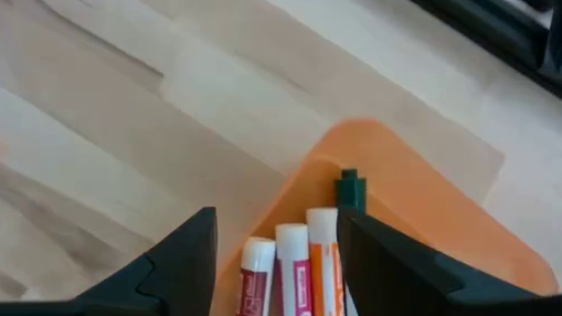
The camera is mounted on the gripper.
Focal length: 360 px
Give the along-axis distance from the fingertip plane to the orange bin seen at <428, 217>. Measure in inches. ~4.0 in.
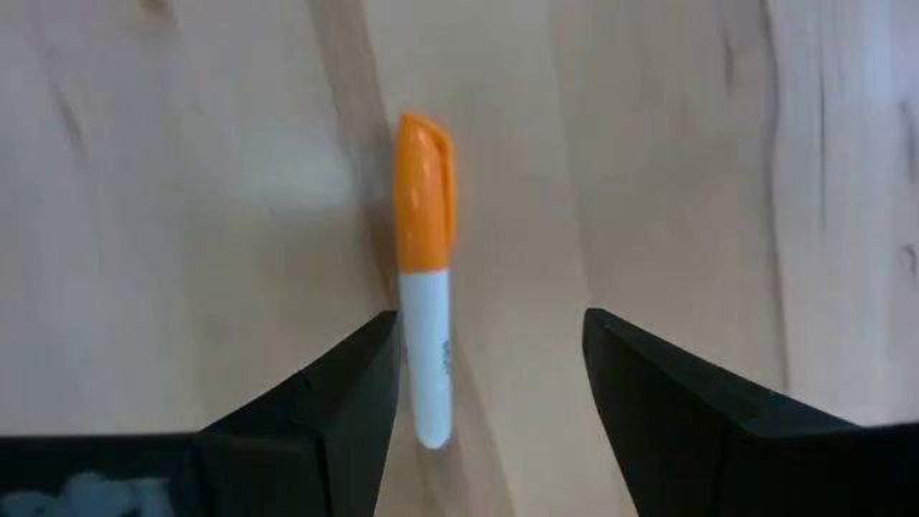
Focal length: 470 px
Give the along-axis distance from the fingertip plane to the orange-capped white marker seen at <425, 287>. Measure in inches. ~0.4 in.
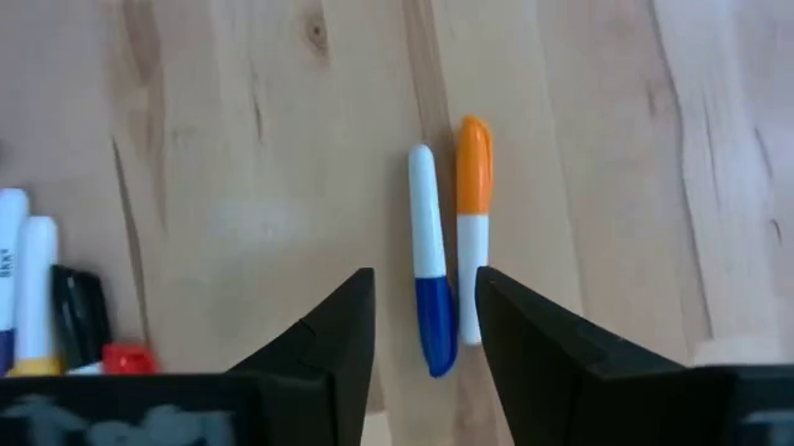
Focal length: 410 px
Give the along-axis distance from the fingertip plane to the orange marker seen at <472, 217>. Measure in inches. ~2.0 in.
